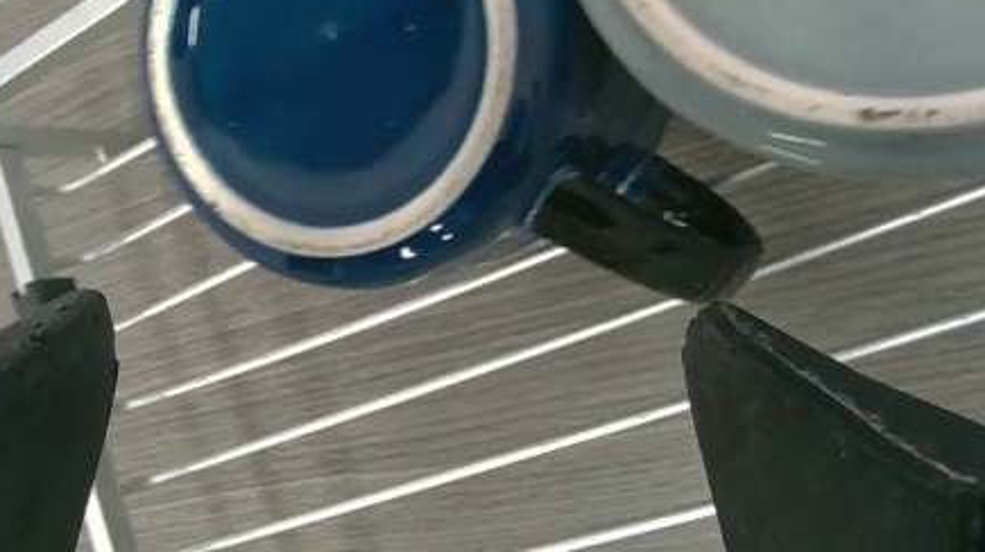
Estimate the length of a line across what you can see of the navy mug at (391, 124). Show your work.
Real size ≈ 7.2 cm
Endpoints: (221, 232), (578, 8)
Size in the image = √((578 − 221)² + (232 − 8)²) = 421 px
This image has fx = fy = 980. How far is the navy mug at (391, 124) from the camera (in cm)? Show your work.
Depth = focal length × real size / size in the image = 980 × 7.2 / 421 = 16.8 cm
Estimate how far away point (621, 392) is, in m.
0.273
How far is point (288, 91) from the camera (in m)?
0.167
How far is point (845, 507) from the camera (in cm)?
9.4
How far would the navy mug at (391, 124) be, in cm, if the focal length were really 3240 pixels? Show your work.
Depth = focal length × real size / size in the image = 3240 × 7.2 / 421 = 55.4 cm
